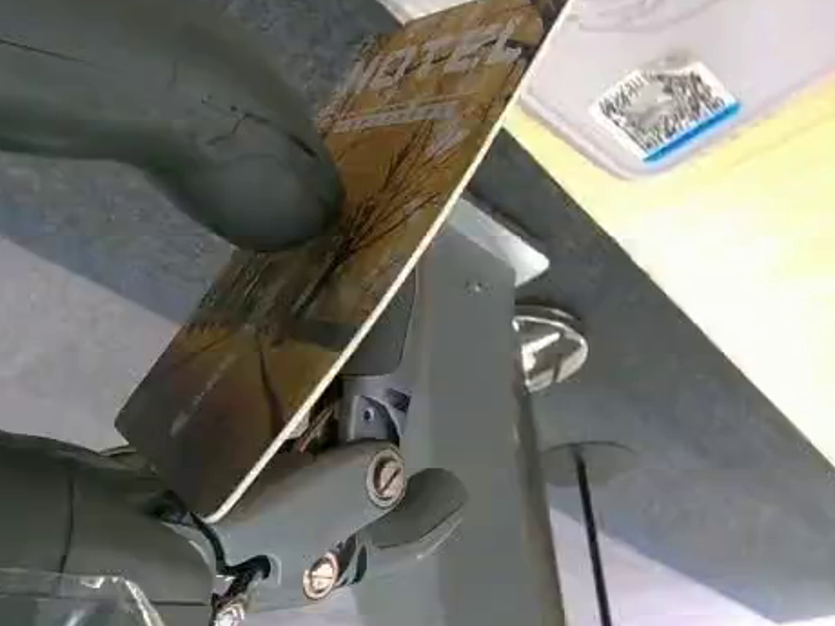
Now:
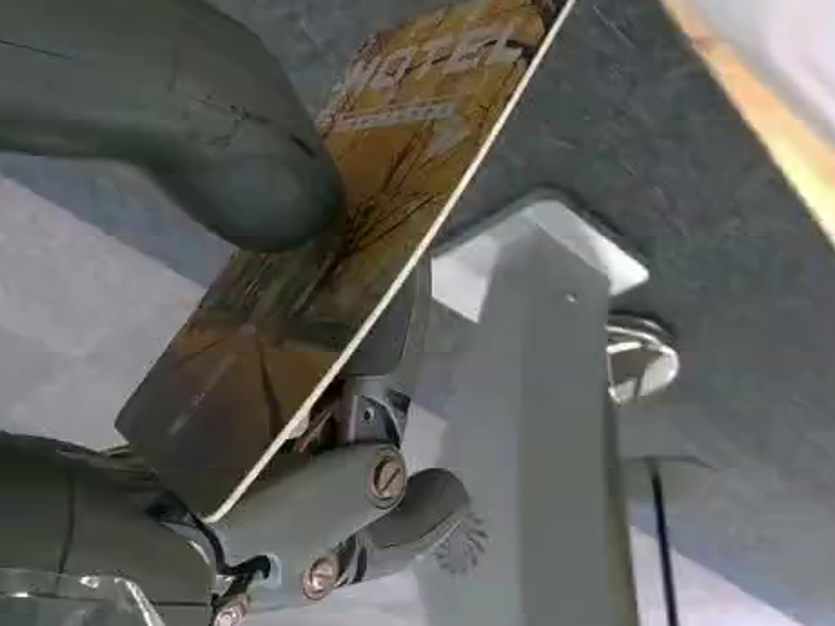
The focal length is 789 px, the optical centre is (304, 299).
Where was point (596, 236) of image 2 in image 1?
[498, 229]
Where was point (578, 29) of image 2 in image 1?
hidden
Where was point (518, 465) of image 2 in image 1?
[432, 446]
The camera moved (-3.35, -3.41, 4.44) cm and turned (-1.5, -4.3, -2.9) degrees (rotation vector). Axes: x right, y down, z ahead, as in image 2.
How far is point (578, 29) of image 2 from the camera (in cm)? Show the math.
Match in image 1: hidden, so can't triangulate
Depth ≈ 97.9 cm
